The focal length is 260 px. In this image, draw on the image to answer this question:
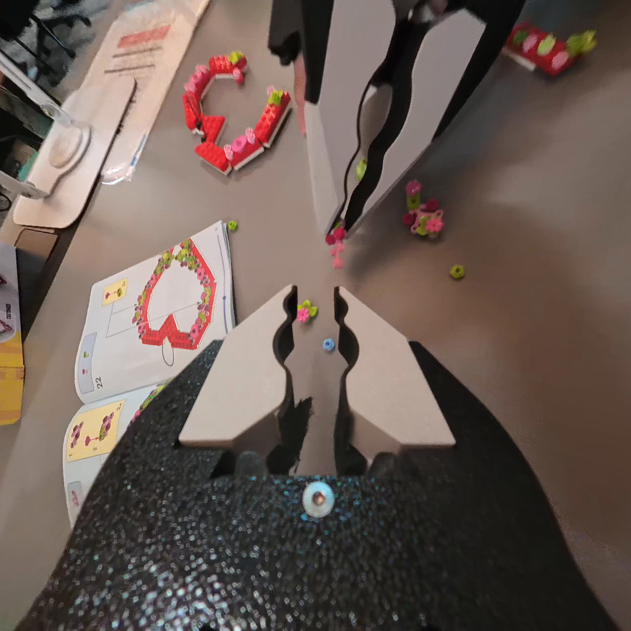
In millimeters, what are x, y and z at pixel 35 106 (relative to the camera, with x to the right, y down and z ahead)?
(-1415, -1056, 1338)

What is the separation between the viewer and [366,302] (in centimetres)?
17.5

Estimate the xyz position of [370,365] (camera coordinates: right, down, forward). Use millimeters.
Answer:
(17, 16, 85)

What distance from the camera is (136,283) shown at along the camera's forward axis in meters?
0.256

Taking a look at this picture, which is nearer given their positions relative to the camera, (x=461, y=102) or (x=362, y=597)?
(x=362, y=597)

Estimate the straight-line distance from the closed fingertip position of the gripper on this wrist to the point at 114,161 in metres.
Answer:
0.348

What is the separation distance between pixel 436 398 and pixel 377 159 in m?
0.119

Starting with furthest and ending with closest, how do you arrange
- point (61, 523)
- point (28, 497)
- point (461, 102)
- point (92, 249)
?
point (92, 249) > point (28, 497) > point (61, 523) > point (461, 102)

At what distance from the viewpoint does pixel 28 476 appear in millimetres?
247

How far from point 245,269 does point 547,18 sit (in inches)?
10.63

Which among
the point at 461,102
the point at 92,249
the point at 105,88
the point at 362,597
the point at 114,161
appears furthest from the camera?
the point at 105,88

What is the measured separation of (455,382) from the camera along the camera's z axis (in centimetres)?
7.9

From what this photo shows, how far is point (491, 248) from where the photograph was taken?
156mm

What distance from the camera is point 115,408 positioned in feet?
0.699

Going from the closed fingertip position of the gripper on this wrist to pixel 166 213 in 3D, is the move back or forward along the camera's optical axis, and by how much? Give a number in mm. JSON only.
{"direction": "forward", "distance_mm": 116}

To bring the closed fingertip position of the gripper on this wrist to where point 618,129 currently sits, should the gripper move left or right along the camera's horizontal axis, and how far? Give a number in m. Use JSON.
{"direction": "right", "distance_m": 0.169}

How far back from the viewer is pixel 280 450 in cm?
17.2

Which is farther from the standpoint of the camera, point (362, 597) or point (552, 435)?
point (552, 435)

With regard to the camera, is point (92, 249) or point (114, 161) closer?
point (92, 249)

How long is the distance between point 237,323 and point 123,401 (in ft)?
0.374

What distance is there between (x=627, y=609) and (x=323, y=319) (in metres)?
0.184

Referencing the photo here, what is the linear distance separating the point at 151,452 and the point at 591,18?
323mm

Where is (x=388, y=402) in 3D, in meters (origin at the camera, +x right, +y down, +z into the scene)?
(0.020, 0.024, 0.073)

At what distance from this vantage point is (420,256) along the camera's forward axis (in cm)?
17.0

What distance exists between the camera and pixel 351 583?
4.0 centimetres

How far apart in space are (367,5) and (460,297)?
0.443ft

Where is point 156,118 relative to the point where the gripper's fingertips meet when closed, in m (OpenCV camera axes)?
(-0.189, -0.220, 0.163)
